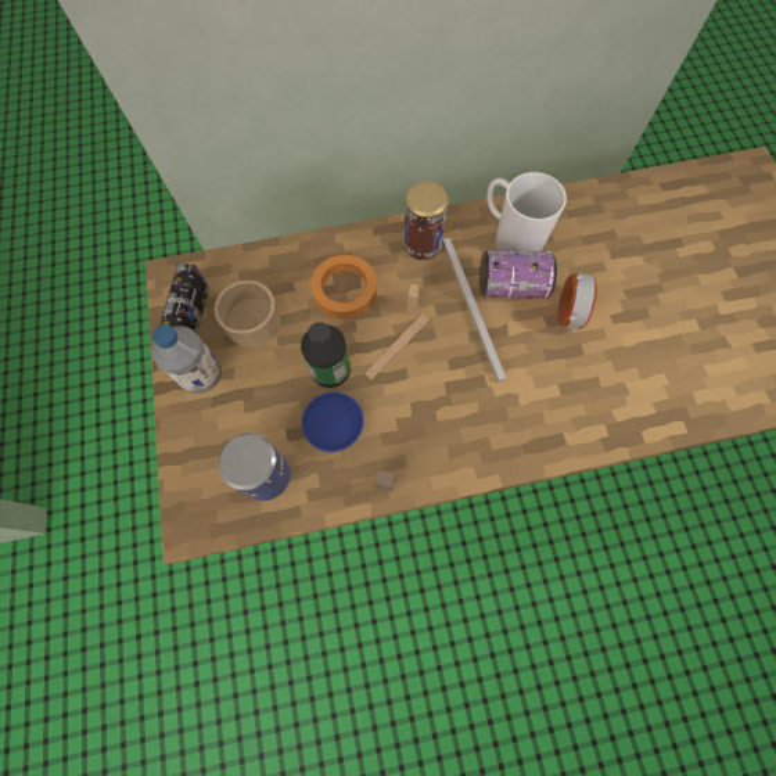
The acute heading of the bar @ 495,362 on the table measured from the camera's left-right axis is 74 degrees.
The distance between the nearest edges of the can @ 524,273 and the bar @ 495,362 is 12 millimetres.
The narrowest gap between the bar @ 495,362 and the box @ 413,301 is 78 millimetres.
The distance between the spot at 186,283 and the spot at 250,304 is 103 millimetres.
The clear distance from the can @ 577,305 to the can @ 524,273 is 19 millimetres.
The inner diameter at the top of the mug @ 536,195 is 85 millimetres.
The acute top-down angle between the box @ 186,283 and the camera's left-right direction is 84 degrees.
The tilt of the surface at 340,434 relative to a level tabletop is 0 degrees.
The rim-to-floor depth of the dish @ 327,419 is 11 millimetres.
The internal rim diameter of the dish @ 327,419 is 86 millimetres.
